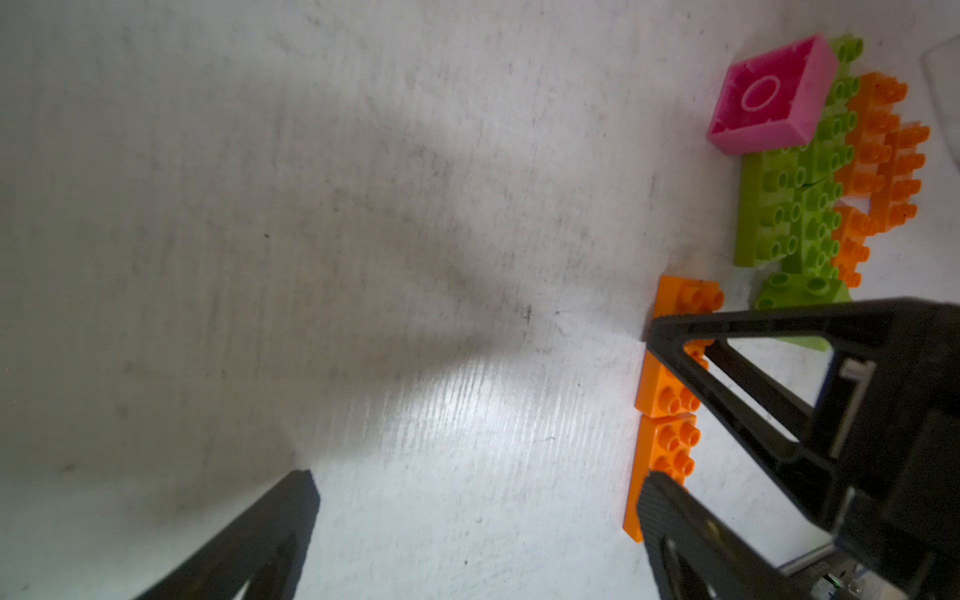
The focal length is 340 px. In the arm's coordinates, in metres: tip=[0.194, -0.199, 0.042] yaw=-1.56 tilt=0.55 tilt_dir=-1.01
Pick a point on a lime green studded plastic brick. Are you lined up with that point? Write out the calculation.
Lime green studded plastic brick: at (771, 173)
Going straight down, the gripper lands at: (438, 431)
Offset right in the picture ≈ 0.165 m
Offset up in the picture ≈ 0.092 m
Picture right, in the arm's axes = (cos(yaw), sin(yaw)) = (cos(-1.56), sin(-1.56)) = (0.011, -1.000)
Picture up, in the arm's axes = (-sin(yaw), cos(yaw)) = (1.000, 0.011)
Move = offset right × picture right + offset up × picture up = 0.165 × (0.011, -1.000) + 0.092 × (1.000, 0.011) = (0.094, -0.164) m
Target = tip + move = (0.194, -0.199) + (0.094, -0.164) = (0.288, -0.363) m
Distance to move = √(0.094² + (-0.164)²) = 0.189 m
Lined up (within 0.02 m)? 0.189 ≥ 0.02, so no
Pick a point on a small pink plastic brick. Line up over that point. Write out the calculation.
Small pink plastic brick: at (775, 90)
Going straight down, the gripper lands at: (438, 431)
Offset right in the picture ≈ 0.135 m
Offset up in the picture ≈ 0.120 m
Picture right, in the arm's axes = (cos(yaw), sin(yaw)) = (cos(-1.56), sin(-1.56)) = (0.011, -1.000)
Picture up, in the arm's axes = (-sin(yaw), cos(yaw)) = (1.000, 0.011)
Move = offset right × picture right + offset up × picture up = 0.135 × (0.011, -1.000) + 0.120 × (1.000, 0.011) = (0.121, -0.134) m
Target = tip + move = (0.194, -0.199) + (0.121, -0.134) = (0.315, -0.333) m
Distance to move = √(0.121² + (-0.134)²) = 0.181 m
Lined up before moving (within 0.02 m)? 0.181 ≥ 0.02, so no
